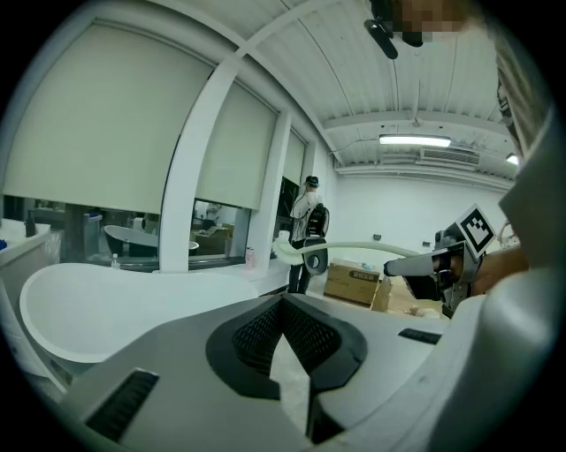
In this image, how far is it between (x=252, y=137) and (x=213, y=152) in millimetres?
530

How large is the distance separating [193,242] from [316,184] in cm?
159.6

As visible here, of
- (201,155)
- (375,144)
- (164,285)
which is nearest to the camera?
(164,285)

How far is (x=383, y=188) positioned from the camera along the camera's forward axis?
268.7 centimetres

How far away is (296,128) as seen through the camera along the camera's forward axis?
1.843 meters

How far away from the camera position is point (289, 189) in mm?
2258

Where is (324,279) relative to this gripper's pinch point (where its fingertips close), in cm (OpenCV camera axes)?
(81.8, 101.8, 244.6)

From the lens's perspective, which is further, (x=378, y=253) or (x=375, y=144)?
(x=378, y=253)

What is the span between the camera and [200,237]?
49.51 inches

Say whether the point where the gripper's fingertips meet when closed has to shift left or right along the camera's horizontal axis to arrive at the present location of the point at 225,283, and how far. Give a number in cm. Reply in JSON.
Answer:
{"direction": "left", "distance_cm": 48.4}

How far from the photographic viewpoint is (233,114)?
42.80 inches

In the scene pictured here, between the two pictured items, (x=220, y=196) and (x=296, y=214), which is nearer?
(x=220, y=196)

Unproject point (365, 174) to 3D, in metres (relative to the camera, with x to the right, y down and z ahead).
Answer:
(2.018, -1.300, 2.859)

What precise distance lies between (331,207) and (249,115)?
8.076 feet

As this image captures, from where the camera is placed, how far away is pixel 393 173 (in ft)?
8.169

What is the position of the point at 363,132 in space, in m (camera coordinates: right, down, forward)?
(1.469, -1.749, 1.952)

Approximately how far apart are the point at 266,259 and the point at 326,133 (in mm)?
2262

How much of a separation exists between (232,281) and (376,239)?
120.50 inches

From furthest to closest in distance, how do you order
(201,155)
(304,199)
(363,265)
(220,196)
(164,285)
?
(363,265)
(304,199)
(220,196)
(201,155)
(164,285)

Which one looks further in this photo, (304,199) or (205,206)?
(304,199)

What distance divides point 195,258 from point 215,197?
676 millimetres

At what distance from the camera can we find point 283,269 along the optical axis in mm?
1822

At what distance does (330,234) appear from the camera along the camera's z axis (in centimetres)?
311.6

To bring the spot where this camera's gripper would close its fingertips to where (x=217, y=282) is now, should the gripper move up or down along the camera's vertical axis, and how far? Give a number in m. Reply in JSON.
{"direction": "down", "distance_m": 0.396}

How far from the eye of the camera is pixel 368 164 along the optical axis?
2.636 meters

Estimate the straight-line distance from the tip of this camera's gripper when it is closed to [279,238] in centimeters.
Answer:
28.7

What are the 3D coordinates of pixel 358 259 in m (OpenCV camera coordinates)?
(1.794, 0.771, 2.906)
